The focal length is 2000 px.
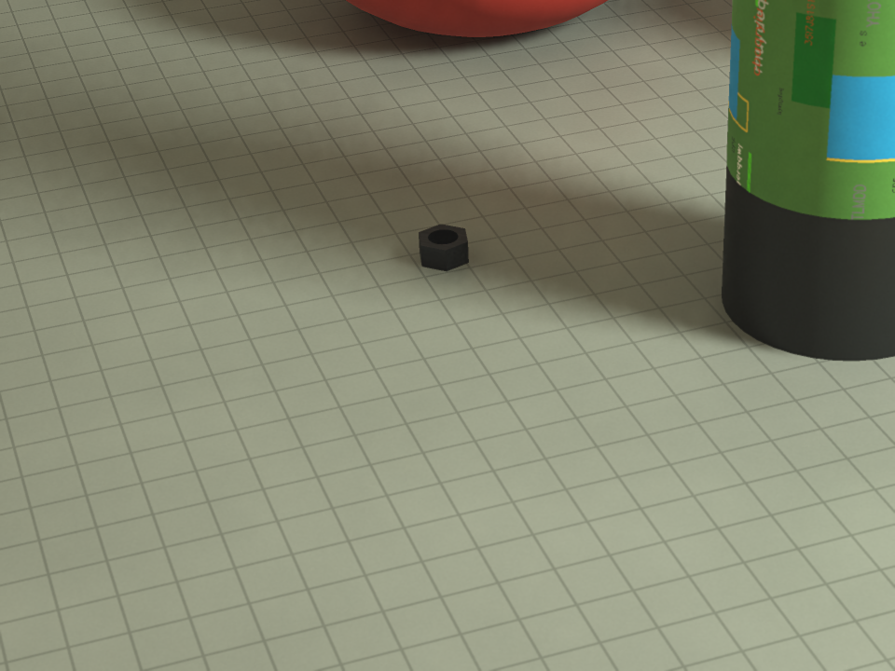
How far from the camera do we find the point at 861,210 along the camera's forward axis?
47.3 cm

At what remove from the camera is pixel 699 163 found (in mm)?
589

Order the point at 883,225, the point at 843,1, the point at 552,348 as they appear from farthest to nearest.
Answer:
the point at 552,348
the point at 883,225
the point at 843,1

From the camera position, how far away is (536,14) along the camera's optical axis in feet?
2.10

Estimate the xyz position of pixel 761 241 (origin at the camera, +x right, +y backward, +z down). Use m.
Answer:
(0.077, -0.491, -0.023)

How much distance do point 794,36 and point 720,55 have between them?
197 mm

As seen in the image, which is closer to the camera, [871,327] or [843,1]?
[843,1]

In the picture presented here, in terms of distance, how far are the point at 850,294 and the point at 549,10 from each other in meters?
0.19

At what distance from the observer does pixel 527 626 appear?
0.42 meters

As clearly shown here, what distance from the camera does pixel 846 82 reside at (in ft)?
1.50

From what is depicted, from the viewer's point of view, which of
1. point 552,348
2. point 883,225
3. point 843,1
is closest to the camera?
point 843,1

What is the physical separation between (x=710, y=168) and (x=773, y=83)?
0.391 feet

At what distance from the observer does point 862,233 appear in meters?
0.48

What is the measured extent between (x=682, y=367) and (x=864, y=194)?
0.205ft

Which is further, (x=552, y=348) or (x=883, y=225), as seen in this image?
(x=552, y=348)

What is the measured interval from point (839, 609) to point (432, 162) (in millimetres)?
227

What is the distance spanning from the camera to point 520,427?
0.48m

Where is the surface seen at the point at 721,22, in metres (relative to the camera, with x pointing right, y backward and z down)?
(0.092, -0.675, -0.105)

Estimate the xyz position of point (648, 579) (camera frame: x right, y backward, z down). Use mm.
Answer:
(43, -427, 52)

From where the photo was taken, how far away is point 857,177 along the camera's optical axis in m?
0.47

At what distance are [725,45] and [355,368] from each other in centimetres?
22.0

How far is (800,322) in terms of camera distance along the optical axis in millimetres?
494
